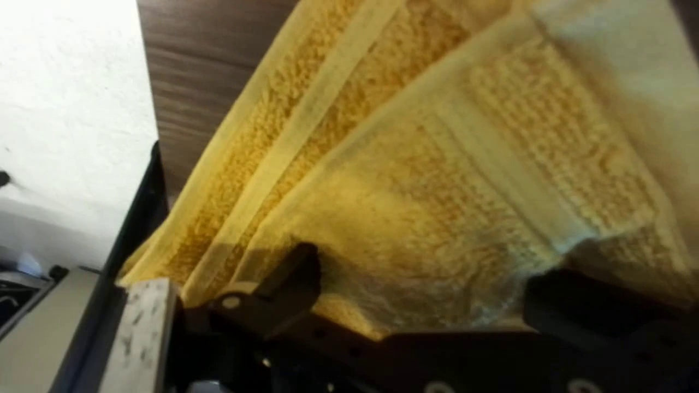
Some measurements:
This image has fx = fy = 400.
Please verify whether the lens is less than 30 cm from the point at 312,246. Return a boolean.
True
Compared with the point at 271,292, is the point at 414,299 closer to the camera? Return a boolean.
False
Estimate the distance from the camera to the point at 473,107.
10.4 cm.
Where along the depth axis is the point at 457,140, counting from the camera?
10.9 cm.
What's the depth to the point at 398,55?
10.4 cm.
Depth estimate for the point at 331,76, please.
10.9 cm.
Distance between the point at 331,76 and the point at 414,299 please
7.8 cm.
